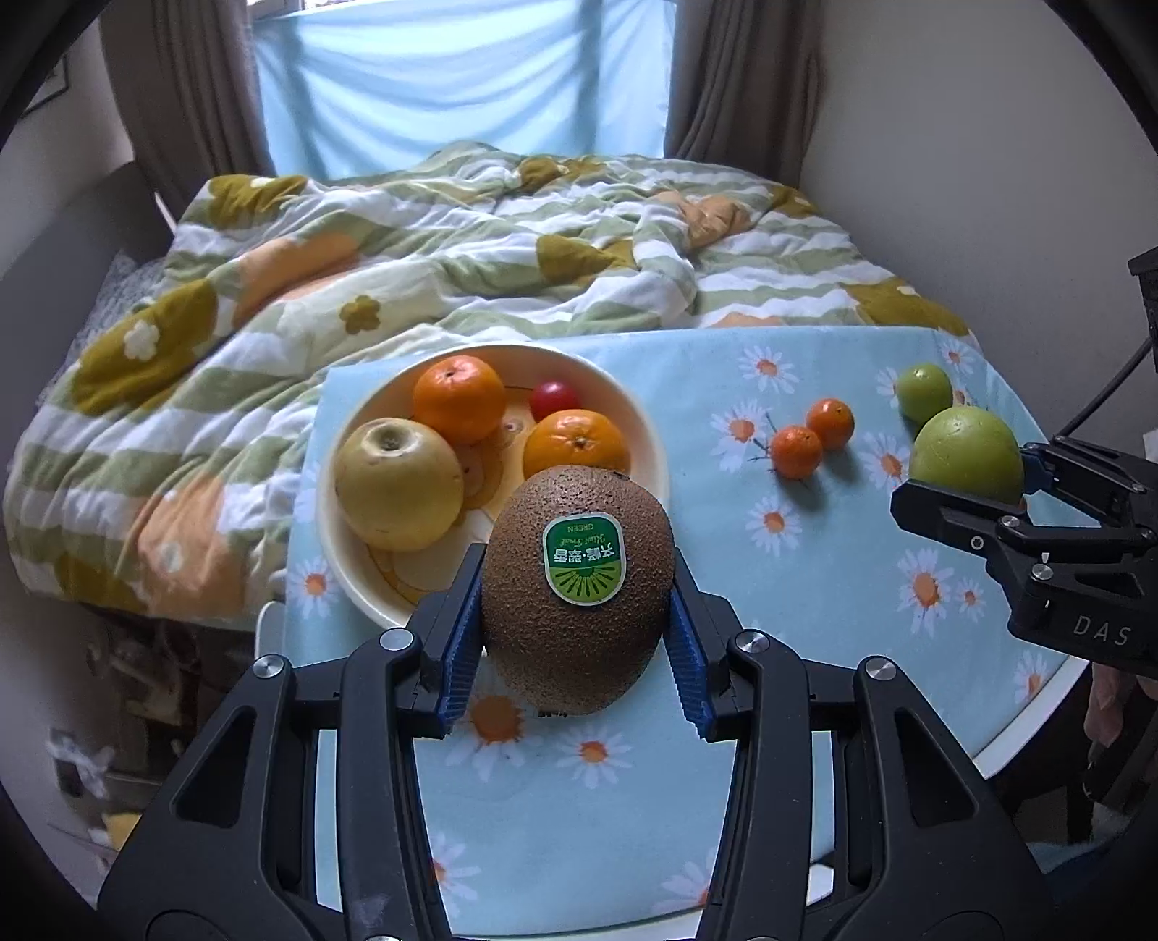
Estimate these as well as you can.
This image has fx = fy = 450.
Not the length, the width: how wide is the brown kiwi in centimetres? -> 4.3 cm, roughly.
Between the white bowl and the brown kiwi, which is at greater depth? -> The white bowl sits farther back.
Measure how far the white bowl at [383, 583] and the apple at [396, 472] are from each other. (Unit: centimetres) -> I get 6.9 cm.
